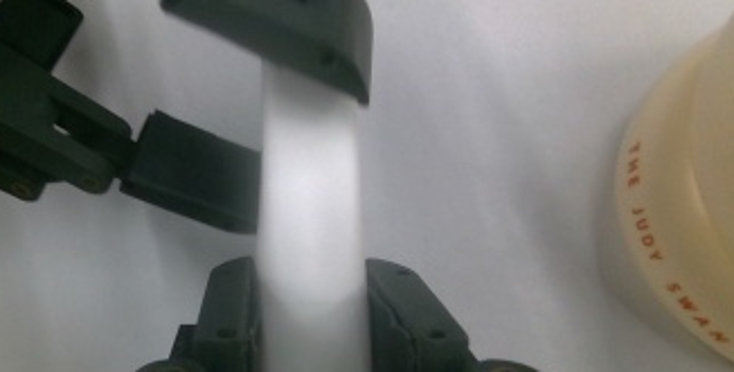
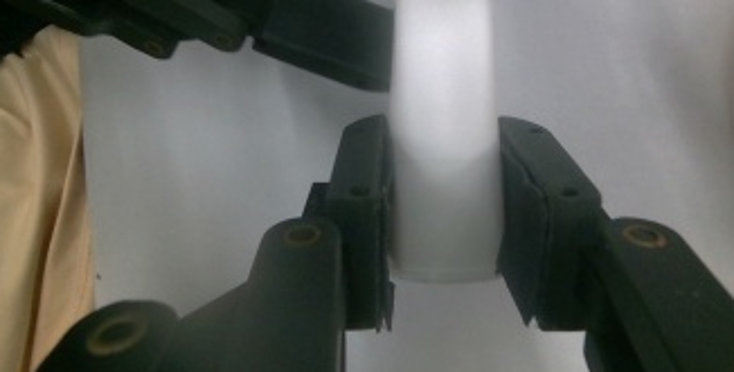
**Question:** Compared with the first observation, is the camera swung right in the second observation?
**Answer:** no

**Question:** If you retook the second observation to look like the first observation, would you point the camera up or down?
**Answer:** up

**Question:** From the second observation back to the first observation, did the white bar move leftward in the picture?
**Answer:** yes

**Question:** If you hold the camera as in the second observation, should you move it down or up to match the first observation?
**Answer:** up

